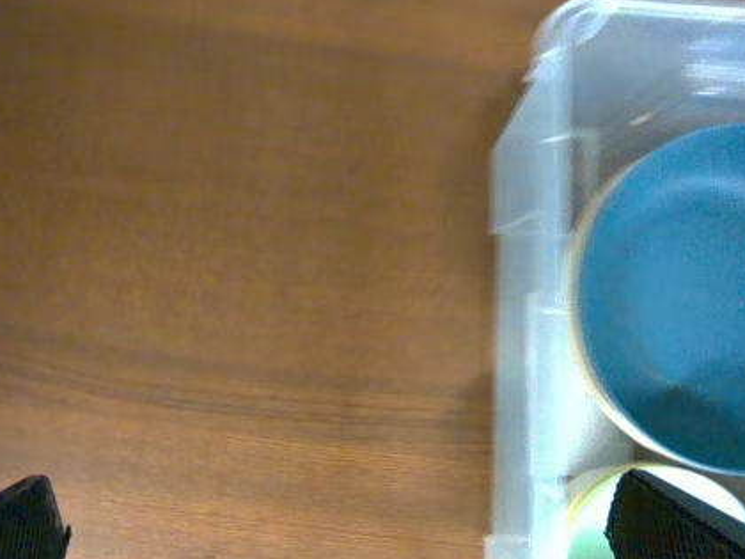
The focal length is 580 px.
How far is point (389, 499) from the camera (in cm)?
38.5
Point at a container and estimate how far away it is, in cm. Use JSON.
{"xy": [657, 66], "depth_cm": 31.9}
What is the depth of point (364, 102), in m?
0.407
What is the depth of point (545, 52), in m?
0.272
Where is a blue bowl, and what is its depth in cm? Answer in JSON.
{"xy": [740, 270], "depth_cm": 37.9}
